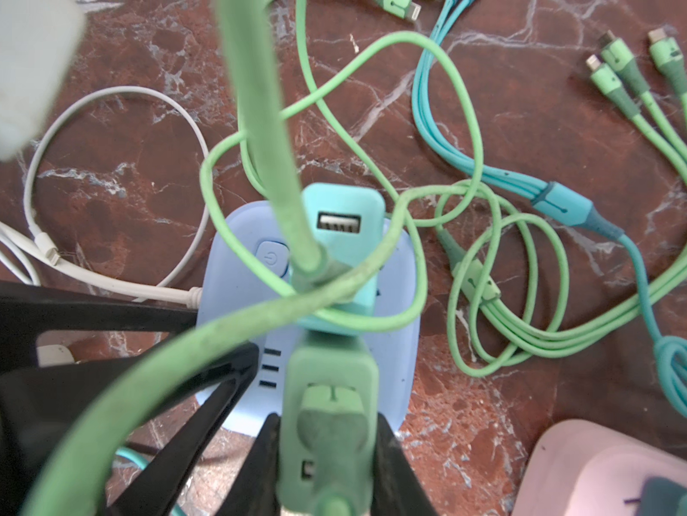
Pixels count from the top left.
What is the depth value of the pink socket at [633, 469]?

12.7 centimetres.

What is the distance between the camera and the green plug at [329, 379]?

7.8 centimetres.

For this image, is the spot at [168, 62] less than 8 centimetres away from the camera?

Nope.

Pick the farther one: the spot at [507, 499] or the spot at [457, 60].

The spot at [457, 60].

am i right that the spot at [567, 68] is further from camera than the spot at [59, 237]

Yep.

Depth of the spot at [132, 195] from the viewer?

16.0 centimetres.

Quick one: depth of the spot at [168, 155]?

16.4 centimetres.

Give me the direct distance from the green plug at [329, 379] to the spot at [168, 62].

19.9 centimetres.

